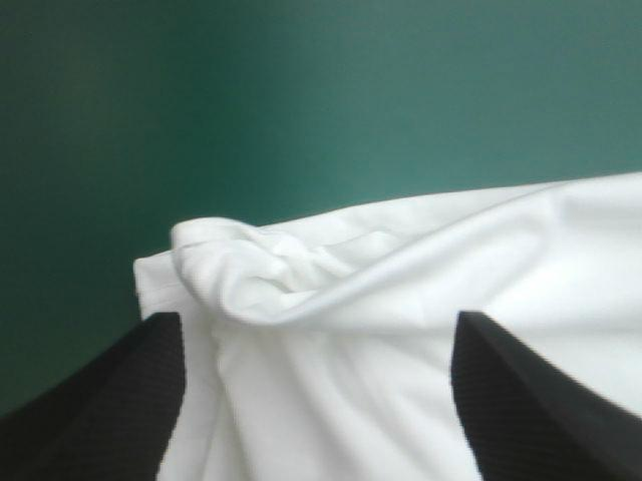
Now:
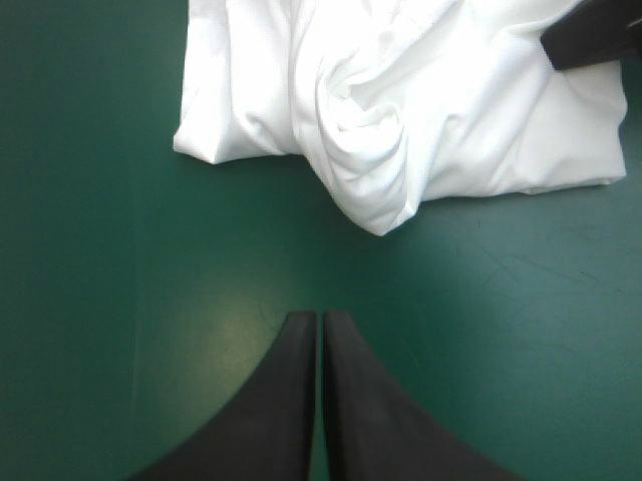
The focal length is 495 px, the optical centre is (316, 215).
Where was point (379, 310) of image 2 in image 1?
out of view
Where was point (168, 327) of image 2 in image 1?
out of view
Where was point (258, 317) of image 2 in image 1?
out of view
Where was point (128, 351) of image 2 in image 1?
out of view
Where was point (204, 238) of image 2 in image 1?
out of view
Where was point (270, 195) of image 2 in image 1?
out of view
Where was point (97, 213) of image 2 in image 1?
out of view
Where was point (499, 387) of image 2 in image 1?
out of view
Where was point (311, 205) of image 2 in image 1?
out of view
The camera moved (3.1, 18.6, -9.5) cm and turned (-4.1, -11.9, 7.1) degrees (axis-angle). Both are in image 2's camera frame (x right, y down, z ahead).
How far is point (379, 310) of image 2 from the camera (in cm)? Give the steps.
Same point in image 1: out of view, so can't triangulate
Depth ≈ 29.6 cm
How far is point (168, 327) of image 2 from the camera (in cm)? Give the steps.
Same point in image 1: out of view, so can't triangulate
Depth ≈ 32.8 cm
